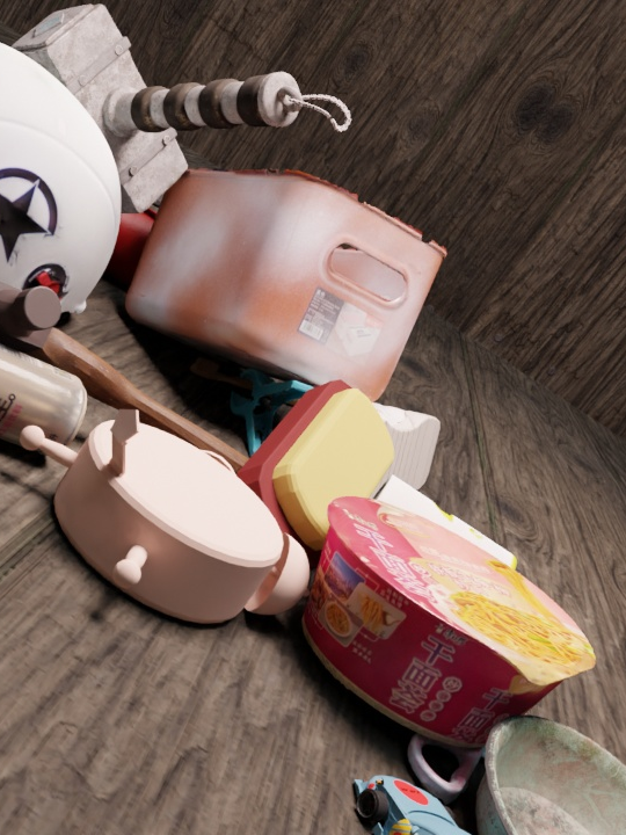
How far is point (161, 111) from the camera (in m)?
0.84
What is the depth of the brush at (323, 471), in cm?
75.2
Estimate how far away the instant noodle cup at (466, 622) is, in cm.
65.4
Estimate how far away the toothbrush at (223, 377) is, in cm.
106.4
